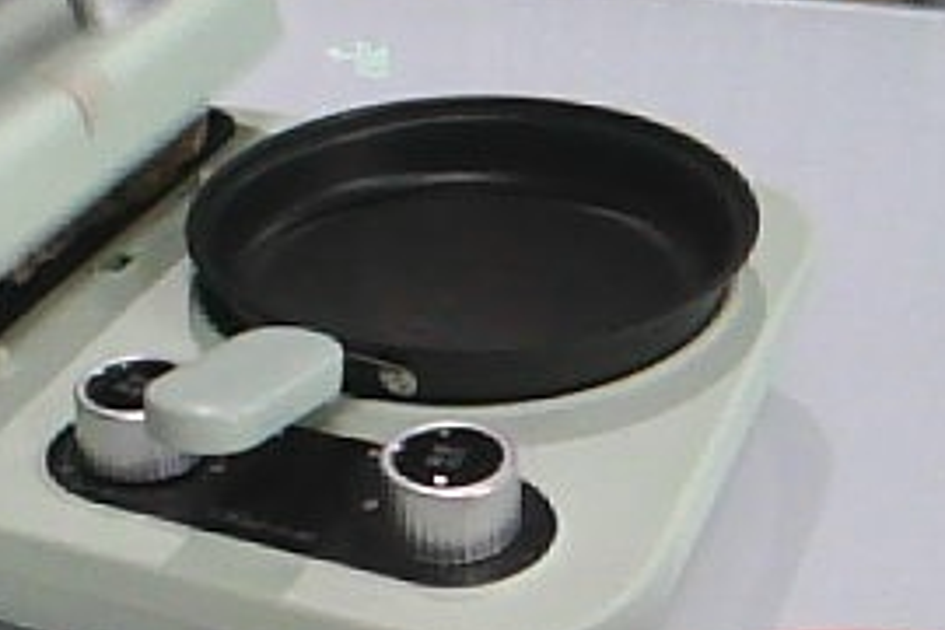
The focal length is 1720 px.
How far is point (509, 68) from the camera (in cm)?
79.7
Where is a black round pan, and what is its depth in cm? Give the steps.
Position in the image: (498, 250)
Edge pixels: (190, 250), (750, 250)
Apparent span = 750 − 190 = 560 px
True span ≈ 15.6 cm
Distance = focal length × true span ÷ apparent span = 1720 × 15.6 ÷ 560 = 47.9 cm
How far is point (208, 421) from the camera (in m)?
0.38
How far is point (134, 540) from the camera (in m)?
0.42
